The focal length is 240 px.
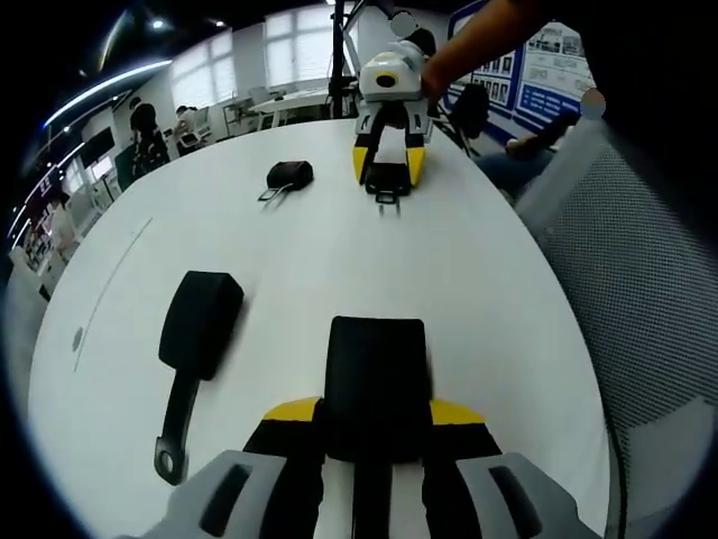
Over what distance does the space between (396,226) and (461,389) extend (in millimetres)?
152

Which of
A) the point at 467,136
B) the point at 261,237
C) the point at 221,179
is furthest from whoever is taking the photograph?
the point at 467,136

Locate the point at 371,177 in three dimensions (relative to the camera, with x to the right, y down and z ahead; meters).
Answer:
(0.002, -0.125, 0.249)

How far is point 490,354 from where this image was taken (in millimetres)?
138

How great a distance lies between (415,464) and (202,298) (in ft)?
0.54

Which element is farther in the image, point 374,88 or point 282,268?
point 374,88

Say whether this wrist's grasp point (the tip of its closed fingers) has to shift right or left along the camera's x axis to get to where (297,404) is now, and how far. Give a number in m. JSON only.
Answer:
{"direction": "left", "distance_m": 0.036}

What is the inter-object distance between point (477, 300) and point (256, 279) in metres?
0.17

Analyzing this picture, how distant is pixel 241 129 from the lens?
9.797 feet

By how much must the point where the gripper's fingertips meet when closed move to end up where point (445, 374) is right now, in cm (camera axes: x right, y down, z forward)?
(4.2, -0.7, 1.7)

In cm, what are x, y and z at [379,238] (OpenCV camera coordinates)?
(0.8, -4.4, 20.6)

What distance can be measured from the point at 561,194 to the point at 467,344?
22.3cm

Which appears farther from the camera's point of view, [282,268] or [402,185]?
[402,185]

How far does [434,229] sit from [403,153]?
21.4 cm

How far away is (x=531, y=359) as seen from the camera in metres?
0.13

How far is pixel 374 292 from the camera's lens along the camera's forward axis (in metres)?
0.17

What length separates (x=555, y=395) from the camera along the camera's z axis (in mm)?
115

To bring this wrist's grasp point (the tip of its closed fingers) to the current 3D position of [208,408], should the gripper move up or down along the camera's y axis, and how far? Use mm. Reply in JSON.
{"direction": "down", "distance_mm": 19}

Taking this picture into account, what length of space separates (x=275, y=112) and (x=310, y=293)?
2.07m

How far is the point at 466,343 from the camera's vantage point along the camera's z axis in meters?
0.14

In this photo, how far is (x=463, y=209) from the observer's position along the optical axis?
0.787 ft

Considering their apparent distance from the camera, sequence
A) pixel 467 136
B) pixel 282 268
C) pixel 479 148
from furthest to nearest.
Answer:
pixel 479 148
pixel 467 136
pixel 282 268

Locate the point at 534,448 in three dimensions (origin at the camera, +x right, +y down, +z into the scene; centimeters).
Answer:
(10.2, 9.9, 9.6)

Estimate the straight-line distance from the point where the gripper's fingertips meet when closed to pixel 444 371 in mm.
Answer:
46

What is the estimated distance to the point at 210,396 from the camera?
0.12m

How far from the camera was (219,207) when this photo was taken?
258 millimetres

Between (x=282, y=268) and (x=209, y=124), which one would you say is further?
(x=209, y=124)
